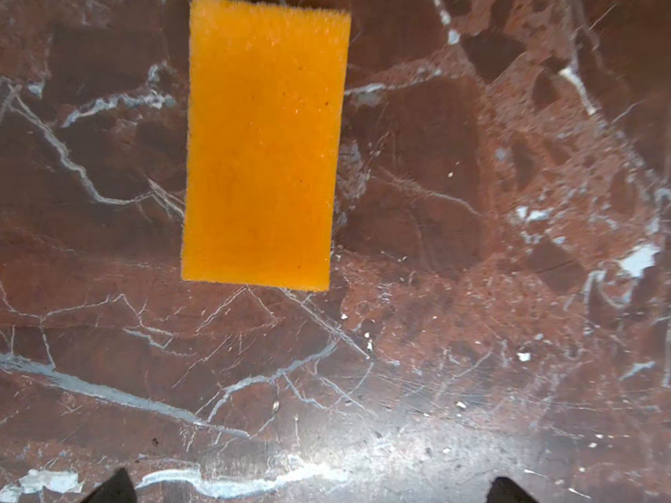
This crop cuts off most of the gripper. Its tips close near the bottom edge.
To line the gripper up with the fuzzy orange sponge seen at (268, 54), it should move 17 mm left and 103 mm up.
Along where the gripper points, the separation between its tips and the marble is 107 mm.
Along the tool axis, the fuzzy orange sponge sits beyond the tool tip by 124 mm.
